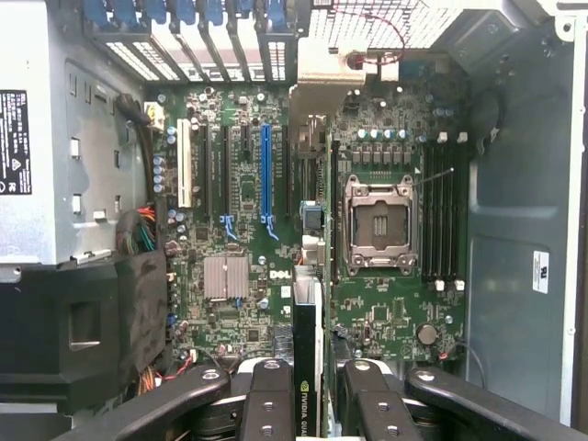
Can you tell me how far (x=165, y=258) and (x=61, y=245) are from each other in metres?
0.122

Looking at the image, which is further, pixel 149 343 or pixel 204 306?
pixel 204 306

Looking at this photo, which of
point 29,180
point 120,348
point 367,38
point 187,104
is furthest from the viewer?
point 187,104

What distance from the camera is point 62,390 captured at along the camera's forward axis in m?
0.234

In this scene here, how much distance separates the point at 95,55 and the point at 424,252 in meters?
0.340

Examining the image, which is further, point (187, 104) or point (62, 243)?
point (187, 104)

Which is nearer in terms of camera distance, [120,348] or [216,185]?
[120,348]

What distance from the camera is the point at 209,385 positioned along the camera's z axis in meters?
0.095

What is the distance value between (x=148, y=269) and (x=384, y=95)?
0.919 ft

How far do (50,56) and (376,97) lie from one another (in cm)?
27.5

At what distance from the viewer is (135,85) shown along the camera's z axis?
341 mm

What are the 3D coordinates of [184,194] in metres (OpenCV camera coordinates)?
(-0.107, -0.030, 0.356)

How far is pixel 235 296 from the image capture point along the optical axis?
14.49 inches

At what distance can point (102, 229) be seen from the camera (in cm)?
28.3

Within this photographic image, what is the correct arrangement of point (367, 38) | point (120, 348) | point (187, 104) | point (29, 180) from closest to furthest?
point (29, 180) < point (120, 348) < point (367, 38) < point (187, 104)

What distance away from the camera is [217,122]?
0.366 metres

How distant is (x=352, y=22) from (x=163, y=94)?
19.7 cm

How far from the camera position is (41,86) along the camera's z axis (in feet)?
0.723

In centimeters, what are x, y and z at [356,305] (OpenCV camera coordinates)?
(6.6, 8.4, 37.6)

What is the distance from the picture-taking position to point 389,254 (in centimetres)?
36.9

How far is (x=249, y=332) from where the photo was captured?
1.231ft

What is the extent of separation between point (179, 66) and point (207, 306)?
23.2cm

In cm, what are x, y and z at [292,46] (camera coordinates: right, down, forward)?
(-0.1, -13.7, 27.7)
